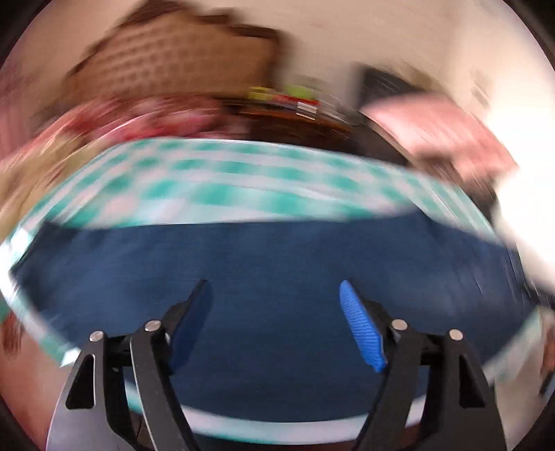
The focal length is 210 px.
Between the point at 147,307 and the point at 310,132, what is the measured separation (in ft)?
3.589

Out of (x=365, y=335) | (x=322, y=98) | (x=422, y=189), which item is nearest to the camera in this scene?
(x=365, y=335)

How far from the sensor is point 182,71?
3.601 ft

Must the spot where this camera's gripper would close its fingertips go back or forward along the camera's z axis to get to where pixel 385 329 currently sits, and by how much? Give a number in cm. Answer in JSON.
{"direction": "back", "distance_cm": 6.2}

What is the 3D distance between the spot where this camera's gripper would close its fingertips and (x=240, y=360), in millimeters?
86

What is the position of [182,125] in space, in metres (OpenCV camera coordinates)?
(-0.407, -0.450, 0.791)

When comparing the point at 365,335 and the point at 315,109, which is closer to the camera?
the point at 365,335

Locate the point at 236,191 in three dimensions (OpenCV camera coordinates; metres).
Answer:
(-0.068, -0.064, 0.359)

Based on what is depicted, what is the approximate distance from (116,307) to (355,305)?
22.8 cm

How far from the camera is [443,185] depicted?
22.17 inches

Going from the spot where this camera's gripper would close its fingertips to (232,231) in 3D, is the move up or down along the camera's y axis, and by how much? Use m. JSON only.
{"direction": "up", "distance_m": 0.032}

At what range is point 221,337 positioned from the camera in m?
0.171

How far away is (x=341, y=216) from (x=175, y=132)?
2.530 ft

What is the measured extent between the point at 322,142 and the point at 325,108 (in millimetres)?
305

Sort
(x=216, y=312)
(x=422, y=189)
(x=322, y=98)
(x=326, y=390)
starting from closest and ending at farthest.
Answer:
(x=326, y=390) < (x=216, y=312) < (x=422, y=189) < (x=322, y=98)

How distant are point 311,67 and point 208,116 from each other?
82.3 cm

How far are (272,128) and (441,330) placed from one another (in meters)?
1.097

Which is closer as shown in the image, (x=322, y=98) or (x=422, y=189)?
(x=422, y=189)

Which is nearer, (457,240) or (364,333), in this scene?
(364,333)

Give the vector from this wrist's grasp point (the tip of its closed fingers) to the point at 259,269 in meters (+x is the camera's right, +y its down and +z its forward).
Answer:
(-0.018, 0.009, 0.105)

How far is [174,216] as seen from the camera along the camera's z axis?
296mm

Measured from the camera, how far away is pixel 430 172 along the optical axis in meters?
0.687

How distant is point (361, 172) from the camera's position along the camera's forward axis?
19.26 inches

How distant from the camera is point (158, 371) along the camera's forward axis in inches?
1.83

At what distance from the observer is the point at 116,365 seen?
0.178ft

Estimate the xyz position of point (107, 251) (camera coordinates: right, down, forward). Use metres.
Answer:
(-0.229, 0.030, 0.223)

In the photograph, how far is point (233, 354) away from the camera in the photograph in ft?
0.524
